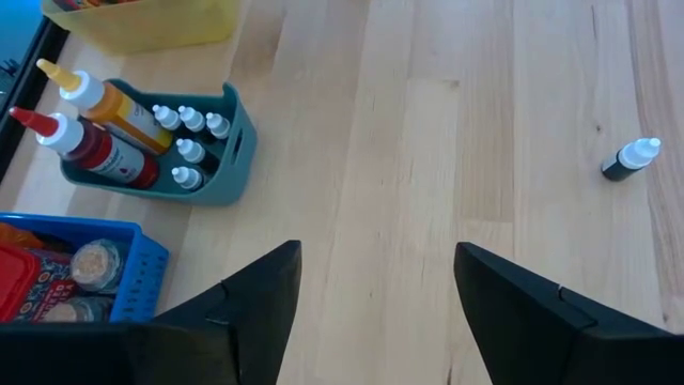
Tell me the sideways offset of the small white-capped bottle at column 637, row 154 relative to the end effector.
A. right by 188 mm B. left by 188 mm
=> A
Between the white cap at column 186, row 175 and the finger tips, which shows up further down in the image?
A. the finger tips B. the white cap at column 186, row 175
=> A
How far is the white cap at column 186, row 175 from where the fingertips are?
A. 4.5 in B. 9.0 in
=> B
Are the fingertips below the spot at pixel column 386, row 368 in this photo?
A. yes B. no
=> B
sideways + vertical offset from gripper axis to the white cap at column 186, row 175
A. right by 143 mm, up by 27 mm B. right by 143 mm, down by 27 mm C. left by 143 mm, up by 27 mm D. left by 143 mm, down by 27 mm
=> D
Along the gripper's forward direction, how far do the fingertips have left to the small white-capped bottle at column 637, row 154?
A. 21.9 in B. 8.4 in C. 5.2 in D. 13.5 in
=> C
